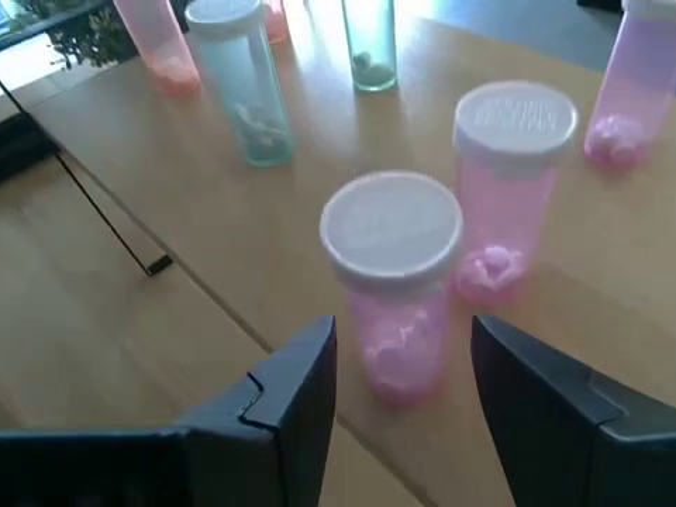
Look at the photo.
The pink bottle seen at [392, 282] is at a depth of 0.077 m.
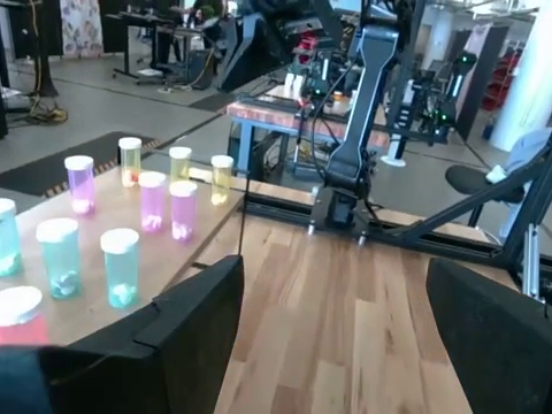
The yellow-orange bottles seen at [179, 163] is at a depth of 0.493 m.
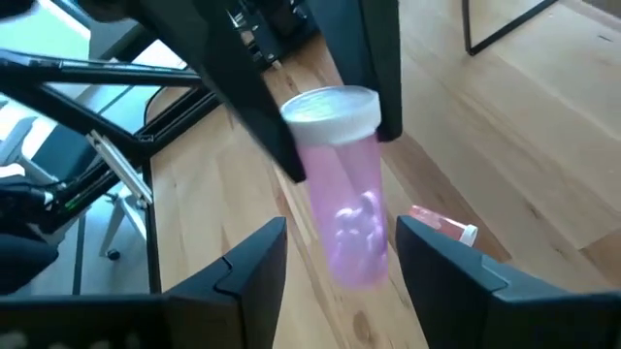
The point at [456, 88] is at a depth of 0.370 m.
